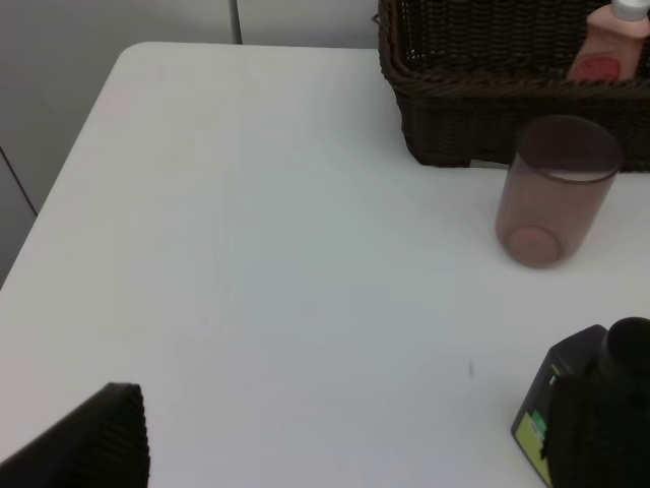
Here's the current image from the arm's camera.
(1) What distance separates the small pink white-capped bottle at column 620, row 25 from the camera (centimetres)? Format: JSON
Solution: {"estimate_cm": 48.6}
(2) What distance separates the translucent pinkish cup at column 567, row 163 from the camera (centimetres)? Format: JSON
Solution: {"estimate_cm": 40.2}
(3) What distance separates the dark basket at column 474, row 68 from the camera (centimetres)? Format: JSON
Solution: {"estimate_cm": 60.8}
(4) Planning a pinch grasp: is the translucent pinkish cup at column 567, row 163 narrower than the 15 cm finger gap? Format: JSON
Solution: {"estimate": true}
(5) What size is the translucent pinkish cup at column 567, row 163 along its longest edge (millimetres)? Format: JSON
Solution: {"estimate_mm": 109}
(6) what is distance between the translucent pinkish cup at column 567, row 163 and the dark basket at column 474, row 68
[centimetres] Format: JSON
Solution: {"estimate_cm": 23.9}
